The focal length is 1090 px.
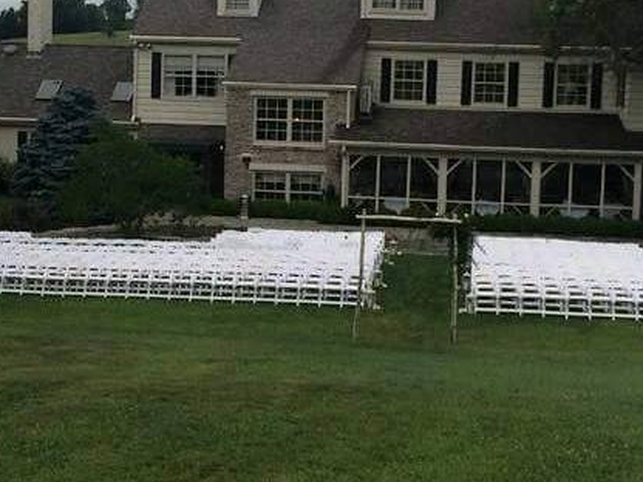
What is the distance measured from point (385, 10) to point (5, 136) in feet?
50.6

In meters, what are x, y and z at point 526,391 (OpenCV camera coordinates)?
(2.03, 1.49, 10.94)

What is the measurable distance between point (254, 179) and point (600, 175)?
11.2 metres

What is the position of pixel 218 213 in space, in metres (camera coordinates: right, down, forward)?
(-3.25, -0.86, 34.24)

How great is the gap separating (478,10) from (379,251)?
18.2 meters

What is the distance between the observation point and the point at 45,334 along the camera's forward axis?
15.6 metres

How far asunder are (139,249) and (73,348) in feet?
27.3

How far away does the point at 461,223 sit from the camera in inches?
629

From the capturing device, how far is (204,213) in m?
31.7

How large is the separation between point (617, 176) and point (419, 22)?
8.89 m

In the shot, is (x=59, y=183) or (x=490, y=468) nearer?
(x=490, y=468)

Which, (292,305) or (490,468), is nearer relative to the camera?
(490,468)

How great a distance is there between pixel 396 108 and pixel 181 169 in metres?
13.0

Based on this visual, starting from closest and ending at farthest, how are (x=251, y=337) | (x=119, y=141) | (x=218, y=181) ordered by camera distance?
(x=251, y=337) < (x=119, y=141) < (x=218, y=181)

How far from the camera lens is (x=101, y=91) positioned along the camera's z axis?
4279 centimetres

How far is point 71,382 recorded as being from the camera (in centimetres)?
1040

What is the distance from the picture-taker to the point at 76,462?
7488 millimetres

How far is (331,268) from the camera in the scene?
2035 cm

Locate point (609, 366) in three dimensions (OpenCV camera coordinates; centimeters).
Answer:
(392, 171, 1503)

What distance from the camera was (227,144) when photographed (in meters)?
35.9

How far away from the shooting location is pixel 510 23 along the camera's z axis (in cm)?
3803

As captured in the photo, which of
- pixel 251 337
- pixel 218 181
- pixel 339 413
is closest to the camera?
pixel 339 413

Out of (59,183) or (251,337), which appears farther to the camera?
(59,183)
